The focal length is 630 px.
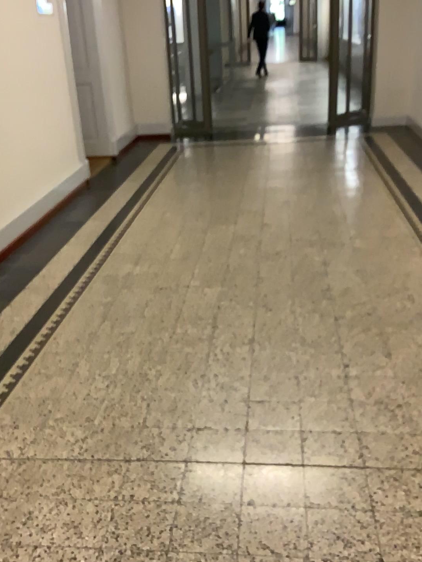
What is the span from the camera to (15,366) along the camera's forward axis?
287 centimetres

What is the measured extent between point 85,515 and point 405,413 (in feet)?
4.05

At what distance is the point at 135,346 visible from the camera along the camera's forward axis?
9.83 feet

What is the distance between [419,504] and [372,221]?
2955 mm

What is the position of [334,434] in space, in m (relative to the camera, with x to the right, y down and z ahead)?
(0.45, 0.56, 2.28)

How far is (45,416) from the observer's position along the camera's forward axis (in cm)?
248

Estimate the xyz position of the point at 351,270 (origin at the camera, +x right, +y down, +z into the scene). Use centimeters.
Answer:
(84, -6, 377)

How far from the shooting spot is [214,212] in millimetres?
4994

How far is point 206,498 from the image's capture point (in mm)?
1991

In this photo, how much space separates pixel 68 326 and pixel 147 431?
43.1 inches

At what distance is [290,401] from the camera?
2.49 m

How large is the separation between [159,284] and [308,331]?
1046mm

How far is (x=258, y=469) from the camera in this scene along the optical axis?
2112mm

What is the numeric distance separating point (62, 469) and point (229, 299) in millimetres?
1545

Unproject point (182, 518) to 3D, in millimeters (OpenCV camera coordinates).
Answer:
(-88, 739, 1909)

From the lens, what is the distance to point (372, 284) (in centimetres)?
355

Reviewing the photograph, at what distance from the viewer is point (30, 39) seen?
4973 mm
